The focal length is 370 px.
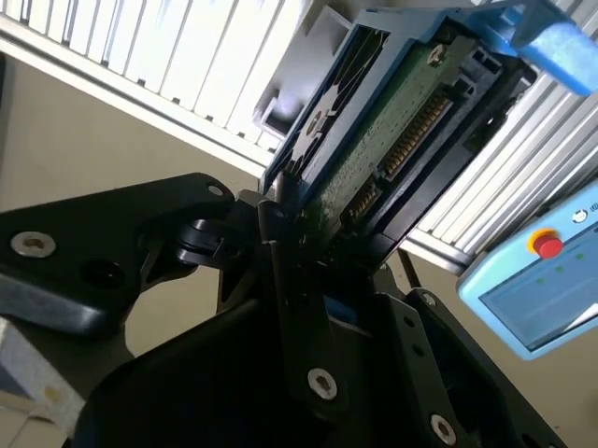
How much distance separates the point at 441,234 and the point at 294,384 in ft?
1.544

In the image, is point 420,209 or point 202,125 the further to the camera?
point 202,125

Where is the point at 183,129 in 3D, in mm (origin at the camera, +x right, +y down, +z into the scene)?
(-132, -108, 430)

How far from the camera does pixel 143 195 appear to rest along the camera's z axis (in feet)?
0.307

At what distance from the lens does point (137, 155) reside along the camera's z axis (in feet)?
4.269

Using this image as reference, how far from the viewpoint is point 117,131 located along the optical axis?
125.8 centimetres

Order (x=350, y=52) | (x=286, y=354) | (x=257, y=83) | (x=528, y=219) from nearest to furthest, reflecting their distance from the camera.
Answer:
(x=286, y=354), (x=350, y=52), (x=257, y=83), (x=528, y=219)

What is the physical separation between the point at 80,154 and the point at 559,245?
141.4 centimetres

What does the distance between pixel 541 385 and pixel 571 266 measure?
7.040 feet

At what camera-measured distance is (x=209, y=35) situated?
0.380 meters

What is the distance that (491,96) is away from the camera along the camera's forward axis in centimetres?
9.1

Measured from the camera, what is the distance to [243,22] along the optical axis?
372 millimetres

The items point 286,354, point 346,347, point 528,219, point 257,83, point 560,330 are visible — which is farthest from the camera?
point 560,330

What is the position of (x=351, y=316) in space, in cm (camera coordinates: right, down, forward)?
(1.7, 2.9, 11.3)

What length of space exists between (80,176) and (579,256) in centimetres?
147.0

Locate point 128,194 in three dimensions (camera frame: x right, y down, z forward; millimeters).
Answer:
(-42, -7, 91)

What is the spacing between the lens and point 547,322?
20.61 inches

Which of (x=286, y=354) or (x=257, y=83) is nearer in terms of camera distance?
(x=286, y=354)

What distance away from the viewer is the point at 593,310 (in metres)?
0.512

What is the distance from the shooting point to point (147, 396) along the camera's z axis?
5.8cm

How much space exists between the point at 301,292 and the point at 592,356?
2598mm

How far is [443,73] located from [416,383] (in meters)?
0.076

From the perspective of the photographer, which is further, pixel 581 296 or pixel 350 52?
pixel 581 296
